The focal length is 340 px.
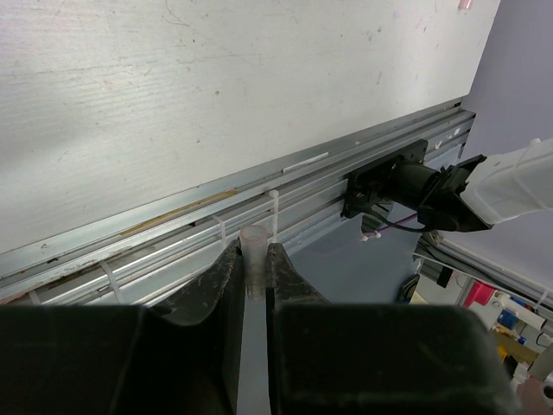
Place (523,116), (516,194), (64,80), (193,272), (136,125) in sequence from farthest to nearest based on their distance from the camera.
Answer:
(523,116)
(516,194)
(193,272)
(136,125)
(64,80)

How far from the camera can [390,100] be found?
42.0cm

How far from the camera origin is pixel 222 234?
319 millimetres

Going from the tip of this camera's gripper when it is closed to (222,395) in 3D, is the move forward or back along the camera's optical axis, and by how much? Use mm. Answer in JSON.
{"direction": "back", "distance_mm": 76}

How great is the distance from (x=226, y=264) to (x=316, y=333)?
8.2 cm

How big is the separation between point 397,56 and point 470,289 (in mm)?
1249

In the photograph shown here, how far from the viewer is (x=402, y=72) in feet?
1.34

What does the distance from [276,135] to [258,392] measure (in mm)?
402

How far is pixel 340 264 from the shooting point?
529mm

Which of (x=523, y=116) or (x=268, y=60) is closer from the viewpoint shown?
(x=268, y=60)

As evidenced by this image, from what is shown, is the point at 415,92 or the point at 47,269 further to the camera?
the point at 415,92

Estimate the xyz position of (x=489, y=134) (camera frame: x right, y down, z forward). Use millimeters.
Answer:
(421, -147, 644)

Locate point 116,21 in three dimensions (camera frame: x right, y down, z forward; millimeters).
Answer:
(-84, -103, 182)

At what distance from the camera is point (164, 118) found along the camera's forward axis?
0.23 metres

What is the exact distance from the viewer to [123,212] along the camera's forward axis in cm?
24.0

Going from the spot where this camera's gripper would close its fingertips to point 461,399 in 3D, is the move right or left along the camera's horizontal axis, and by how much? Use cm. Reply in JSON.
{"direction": "right", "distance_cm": 2.2}

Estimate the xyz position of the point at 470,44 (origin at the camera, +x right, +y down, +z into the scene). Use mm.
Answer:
(306, -254, 511)

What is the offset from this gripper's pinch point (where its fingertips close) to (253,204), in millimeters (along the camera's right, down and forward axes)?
(-11, -23, 185)

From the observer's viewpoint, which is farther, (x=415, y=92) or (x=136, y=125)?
(x=415, y=92)

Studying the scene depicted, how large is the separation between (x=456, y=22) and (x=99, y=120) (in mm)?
475

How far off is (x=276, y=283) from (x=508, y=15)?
27.25 inches

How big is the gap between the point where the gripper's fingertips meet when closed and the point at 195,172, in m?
0.13

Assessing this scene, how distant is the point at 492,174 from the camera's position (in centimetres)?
35.1

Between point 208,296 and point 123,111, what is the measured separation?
0.535ft

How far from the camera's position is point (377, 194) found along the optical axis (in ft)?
1.58

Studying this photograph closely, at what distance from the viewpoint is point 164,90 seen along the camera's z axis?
218mm

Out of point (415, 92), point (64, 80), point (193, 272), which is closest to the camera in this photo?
point (64, 80)
